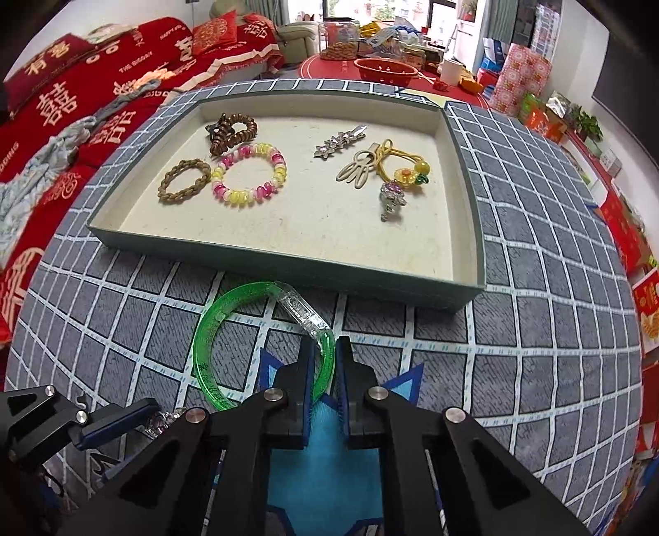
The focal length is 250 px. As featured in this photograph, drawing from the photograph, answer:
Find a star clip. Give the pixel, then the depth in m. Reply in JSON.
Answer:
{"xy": [340, 140], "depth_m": 0.197}

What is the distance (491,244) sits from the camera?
0.157 meters

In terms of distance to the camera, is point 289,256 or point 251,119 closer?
point 289,256

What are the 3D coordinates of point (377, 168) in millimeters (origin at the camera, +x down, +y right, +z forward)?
(-90, 43, 184)

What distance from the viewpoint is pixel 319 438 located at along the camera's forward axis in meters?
0.109

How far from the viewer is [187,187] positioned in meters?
0.191

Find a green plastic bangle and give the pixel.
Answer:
[206, 351]

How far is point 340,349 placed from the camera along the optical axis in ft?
0.367

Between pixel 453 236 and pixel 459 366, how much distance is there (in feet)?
0.281

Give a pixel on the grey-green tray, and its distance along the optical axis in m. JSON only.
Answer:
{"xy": [284, 270], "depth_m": 0.128}

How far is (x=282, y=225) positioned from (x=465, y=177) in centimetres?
13.2

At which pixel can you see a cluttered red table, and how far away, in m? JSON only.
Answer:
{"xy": [319, 68], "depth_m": 0.669}

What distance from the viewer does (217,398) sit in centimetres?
11.2

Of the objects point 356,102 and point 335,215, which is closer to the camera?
point 335,215

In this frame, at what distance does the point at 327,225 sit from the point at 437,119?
0.178m

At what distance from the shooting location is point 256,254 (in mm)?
119

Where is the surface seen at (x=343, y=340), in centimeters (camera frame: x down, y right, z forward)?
(2.7, 1.0, 11.5)

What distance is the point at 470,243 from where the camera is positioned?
129 millimetres

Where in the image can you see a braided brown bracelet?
(183, 182)

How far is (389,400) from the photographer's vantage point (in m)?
0.076

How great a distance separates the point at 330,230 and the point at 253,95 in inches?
8.17

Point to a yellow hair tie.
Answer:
(396, 165)

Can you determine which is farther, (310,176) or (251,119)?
(251,119)
